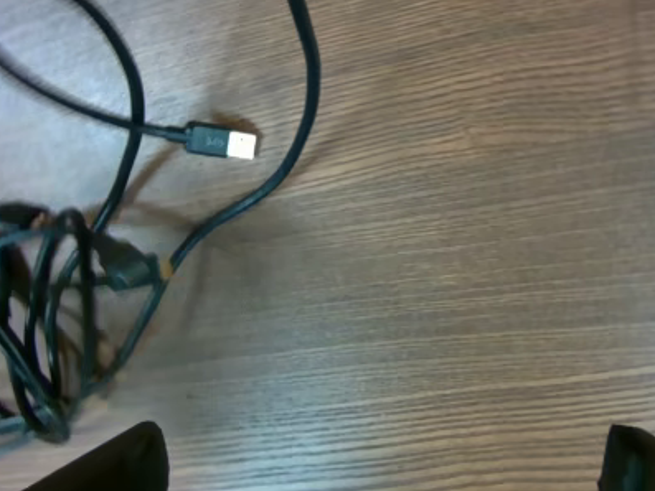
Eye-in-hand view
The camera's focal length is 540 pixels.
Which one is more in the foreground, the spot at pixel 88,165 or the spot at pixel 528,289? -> the spot at pixel 528,289
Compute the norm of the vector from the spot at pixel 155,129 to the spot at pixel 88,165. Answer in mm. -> 47 mm
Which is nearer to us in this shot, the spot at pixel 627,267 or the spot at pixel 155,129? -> the spot at pixel 627,267
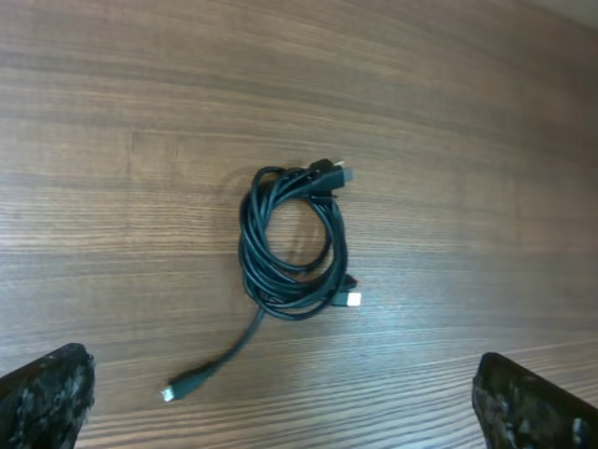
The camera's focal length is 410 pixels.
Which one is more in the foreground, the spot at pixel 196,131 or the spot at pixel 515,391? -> the spot at pixel 515,391
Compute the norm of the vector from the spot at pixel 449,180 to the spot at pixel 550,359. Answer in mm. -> 268 mm
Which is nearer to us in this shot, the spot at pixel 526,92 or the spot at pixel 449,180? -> the spot at pixel 449,180
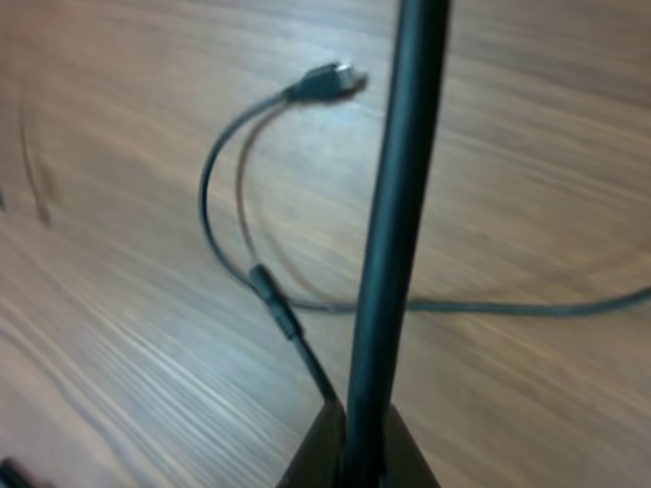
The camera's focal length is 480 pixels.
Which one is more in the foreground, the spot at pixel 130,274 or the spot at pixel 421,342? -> the spot at pixel 421,342
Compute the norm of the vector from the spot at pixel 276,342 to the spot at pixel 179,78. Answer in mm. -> 219 mm
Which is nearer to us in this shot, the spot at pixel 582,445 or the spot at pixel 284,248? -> the spot at pixel 582,445
